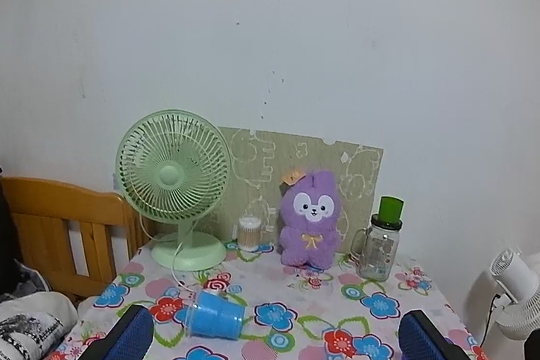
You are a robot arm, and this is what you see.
Set the gripper width for the purple plush: how wide is it? roughly 12.5 cm
Check the length of the purple plush. roughly 21.2 cm
How far should the jaws open to grab the blue cup at (x=211, y=315)? roughly 8.1 cm
What's the range from the camera to the blue cup at (x=211, y=315)? roughly 40.3 cm
Need the farther of the green fan and the purple plush from the camera. the purple plush
Kindly provide the distance between the blue cup at (x=211, y=315) and the purple plush at (x=309, y=209). roughly 34.4 cm
